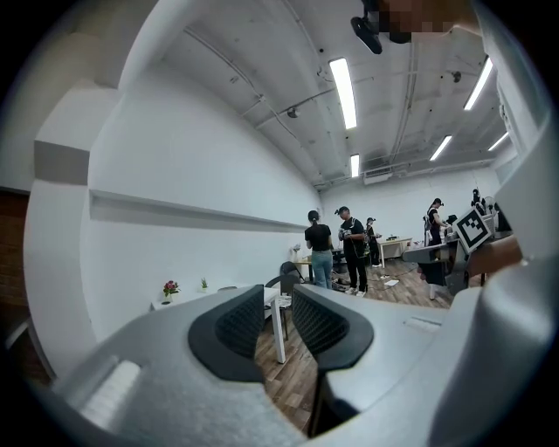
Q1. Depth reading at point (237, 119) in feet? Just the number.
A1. 5.3

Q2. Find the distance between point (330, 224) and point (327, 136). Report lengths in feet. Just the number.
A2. 11.3

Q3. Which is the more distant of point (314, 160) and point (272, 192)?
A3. point (314, 160)

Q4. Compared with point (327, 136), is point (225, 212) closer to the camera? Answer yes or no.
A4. Yes

